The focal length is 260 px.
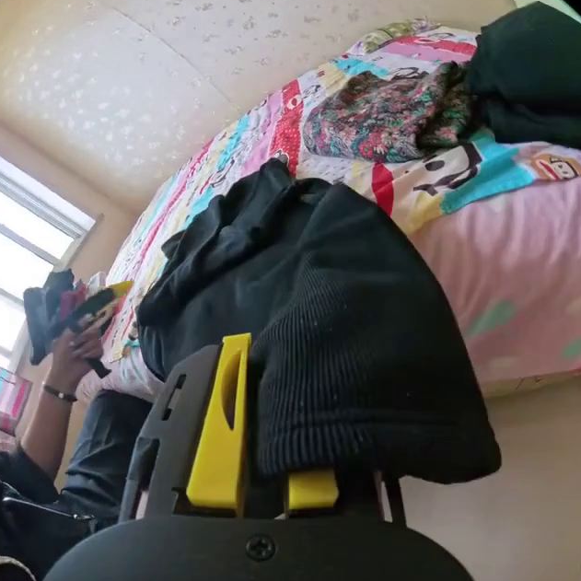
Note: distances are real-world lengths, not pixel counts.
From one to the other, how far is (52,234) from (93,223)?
0.466m

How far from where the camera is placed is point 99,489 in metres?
0.326

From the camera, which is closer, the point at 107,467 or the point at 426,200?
the point at 426,200

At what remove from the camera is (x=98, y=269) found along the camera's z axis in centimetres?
186.2

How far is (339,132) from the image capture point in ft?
1.438

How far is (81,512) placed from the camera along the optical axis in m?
0.240

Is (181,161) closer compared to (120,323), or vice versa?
(120,323)

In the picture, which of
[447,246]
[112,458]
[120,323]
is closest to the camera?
[447,246]

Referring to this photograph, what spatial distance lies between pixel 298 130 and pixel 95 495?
1.066 meters

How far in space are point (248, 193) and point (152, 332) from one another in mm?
393

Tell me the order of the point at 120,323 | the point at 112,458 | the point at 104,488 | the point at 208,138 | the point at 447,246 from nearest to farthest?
1. the point at 447,246
2. the point at 104,488
3. the point at 112,458
4. the point at 120,323
5. the point at 208,138

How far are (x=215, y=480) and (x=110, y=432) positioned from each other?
29.42 inches

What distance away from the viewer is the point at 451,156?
295 millimetres

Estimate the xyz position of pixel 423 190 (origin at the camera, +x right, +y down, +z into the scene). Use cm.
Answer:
(16.4, -13.0, 29.5)

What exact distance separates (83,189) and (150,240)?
1.799 metres

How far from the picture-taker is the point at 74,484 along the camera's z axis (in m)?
0.326

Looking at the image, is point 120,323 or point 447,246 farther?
point 120,323

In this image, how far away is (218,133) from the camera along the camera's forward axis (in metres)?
1.761

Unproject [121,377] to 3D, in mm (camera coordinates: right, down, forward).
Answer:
(-468, 223, 581)

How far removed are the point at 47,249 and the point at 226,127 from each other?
1919 millimetres

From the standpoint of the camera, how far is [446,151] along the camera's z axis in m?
0.310

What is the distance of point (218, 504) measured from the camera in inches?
1.84

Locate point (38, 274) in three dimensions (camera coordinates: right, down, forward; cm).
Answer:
(-215.7, -28.0, 158.3)
